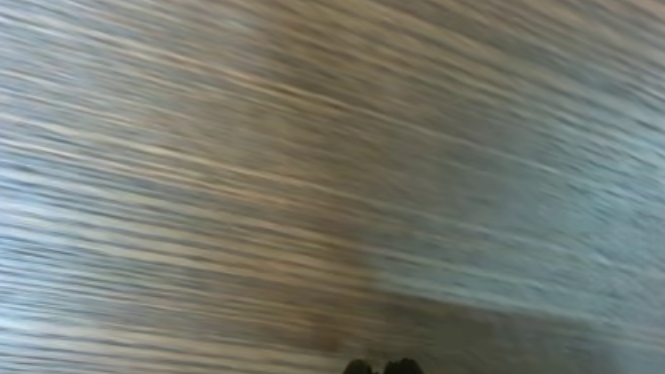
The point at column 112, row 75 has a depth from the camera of 8.3 centimeters.
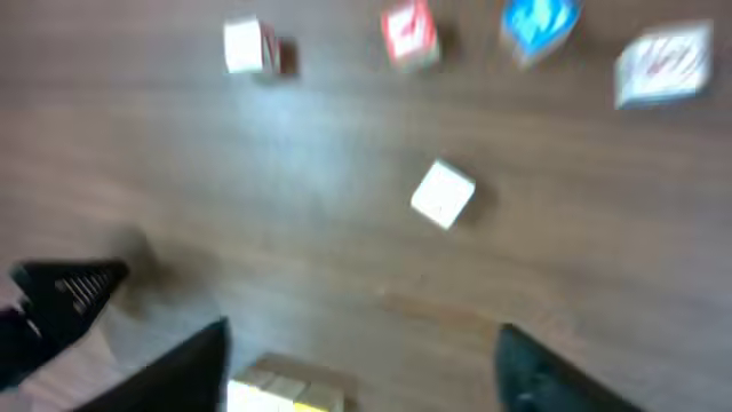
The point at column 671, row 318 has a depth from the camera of 22.6 centimeters.
